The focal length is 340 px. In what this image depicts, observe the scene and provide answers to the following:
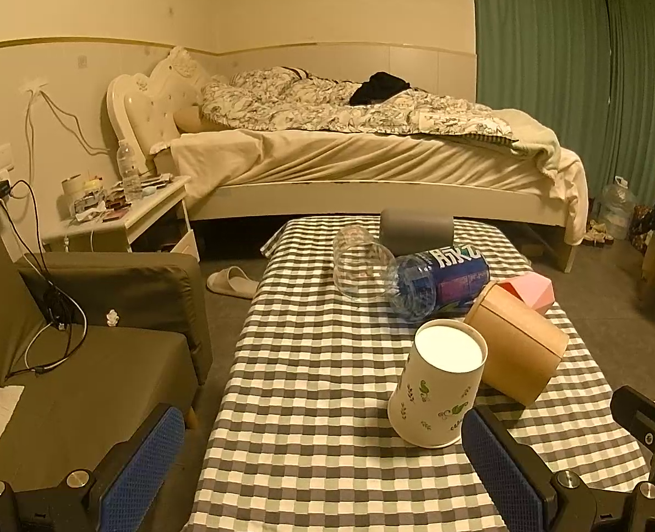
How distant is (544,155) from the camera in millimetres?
1179

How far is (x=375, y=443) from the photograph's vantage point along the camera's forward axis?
0.233 m

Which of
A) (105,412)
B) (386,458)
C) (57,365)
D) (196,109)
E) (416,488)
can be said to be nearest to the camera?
(416,488)

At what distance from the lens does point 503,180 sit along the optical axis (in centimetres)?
127.9

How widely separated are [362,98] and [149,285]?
5.041 feet

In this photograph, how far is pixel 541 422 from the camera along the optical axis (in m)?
0.232

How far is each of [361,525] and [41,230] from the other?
48.48 inches

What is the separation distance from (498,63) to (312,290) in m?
3.033

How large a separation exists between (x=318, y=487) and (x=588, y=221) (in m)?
2.667

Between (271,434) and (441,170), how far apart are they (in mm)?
1276

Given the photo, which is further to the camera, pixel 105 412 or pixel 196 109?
pixel 196 109

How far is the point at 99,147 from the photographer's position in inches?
44.31

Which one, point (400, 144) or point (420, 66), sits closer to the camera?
point (400, 144)

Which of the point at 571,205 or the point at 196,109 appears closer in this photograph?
the point at 571,205

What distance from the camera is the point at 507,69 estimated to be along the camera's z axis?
2311 mm

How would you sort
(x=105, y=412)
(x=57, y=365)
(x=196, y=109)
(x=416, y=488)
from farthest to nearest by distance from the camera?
(x=196, y=109), (x=57, y=365), (x=105, y=412), (x=416, y=488)

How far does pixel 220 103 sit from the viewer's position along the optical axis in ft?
4.762

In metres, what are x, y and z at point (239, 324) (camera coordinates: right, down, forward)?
(-0.308, 0.202, 1.148)

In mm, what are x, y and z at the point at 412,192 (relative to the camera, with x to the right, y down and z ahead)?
(338, -301, 1310)

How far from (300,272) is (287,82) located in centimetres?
175.0

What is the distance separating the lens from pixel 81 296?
0.669 metres

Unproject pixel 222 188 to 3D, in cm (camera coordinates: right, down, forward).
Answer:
(-42.5, -32.4, 132.2)

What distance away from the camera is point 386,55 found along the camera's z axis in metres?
2.319
